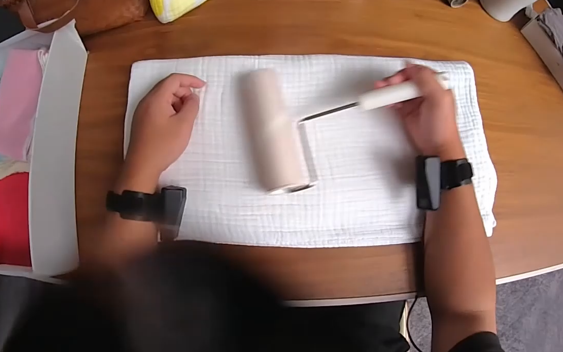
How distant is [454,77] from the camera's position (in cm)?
43.7

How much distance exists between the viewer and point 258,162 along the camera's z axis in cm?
40.2

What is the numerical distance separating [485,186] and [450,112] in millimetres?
157

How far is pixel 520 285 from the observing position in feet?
3.479

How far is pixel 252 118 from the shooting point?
0.408 metres

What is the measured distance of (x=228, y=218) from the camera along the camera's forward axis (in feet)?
1.330

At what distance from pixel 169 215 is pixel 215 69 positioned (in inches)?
8.44

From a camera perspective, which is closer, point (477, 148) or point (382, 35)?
point (477, 148)

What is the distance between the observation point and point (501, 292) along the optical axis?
3.455ft

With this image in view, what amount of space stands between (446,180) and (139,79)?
0.448m

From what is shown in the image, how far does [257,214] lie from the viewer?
406 mm

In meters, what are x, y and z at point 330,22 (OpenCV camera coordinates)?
(0.080, -0.263, 0.490)

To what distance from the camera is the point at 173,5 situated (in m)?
0.438

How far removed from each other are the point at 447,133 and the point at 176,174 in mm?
357

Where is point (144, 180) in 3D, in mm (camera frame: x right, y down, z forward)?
(-167, 6, 359)

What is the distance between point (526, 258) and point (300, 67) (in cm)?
50.1

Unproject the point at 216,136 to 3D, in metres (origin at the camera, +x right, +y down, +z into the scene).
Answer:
(-0.089, -0.053, 0.423)

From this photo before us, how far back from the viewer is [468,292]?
335mm

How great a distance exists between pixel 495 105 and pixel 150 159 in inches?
21.63
